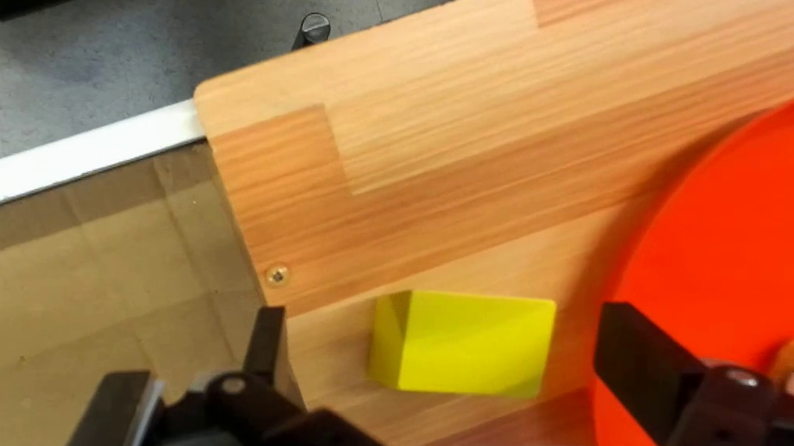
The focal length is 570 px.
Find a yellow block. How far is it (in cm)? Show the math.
Location: (460, 344)
Edges: (373, 337), (548, 350)
Apparent size = √((548 − 373)² + (350 − 337)²) = 175 px
Physical size ≈ 5.5 cm
Distance = focal length × physical size / apparent size = 570 × 5.5 / 175 = 17.9 cm
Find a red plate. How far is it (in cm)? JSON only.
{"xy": [734, 274], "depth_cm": 20.0}
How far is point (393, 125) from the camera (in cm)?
18.0
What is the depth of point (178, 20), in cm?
67.5
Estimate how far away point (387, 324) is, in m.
0.184
